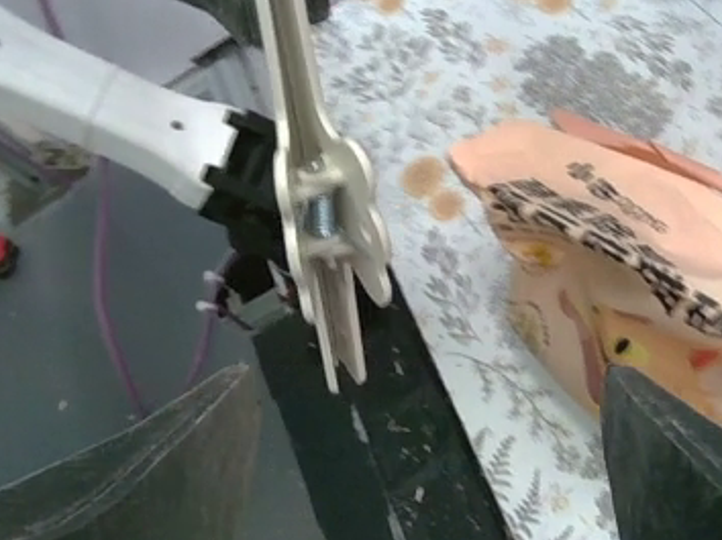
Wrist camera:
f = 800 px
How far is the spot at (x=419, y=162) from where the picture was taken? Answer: About 685 mm.
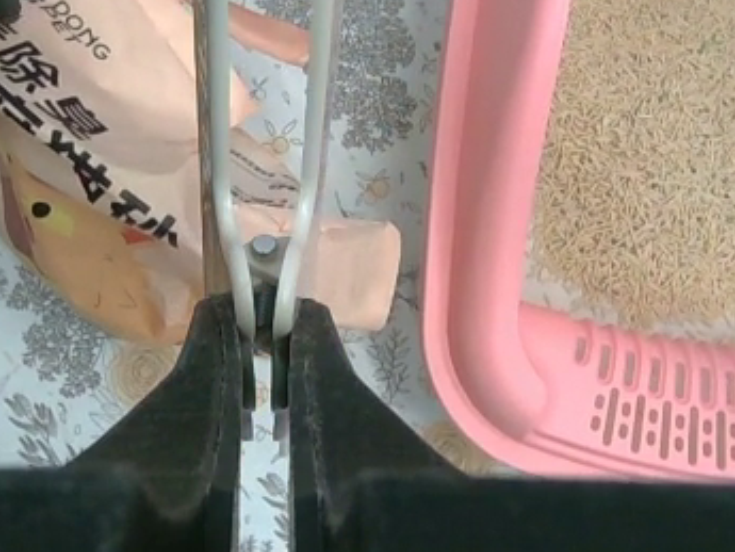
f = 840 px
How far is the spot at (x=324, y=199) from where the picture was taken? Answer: About 471 mm.
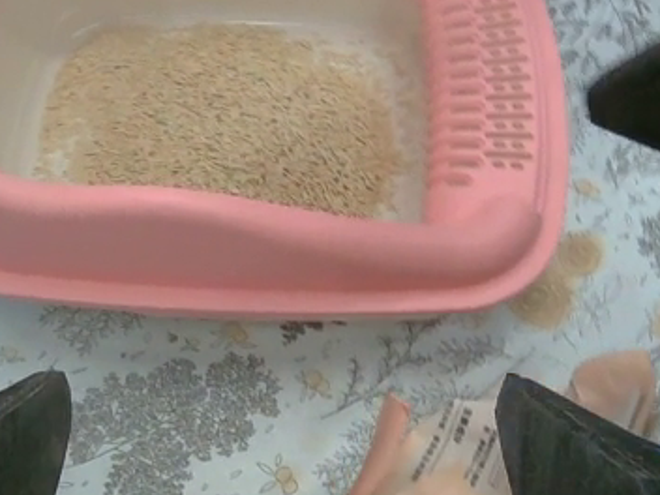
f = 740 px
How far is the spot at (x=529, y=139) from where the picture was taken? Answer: About 416 mm.
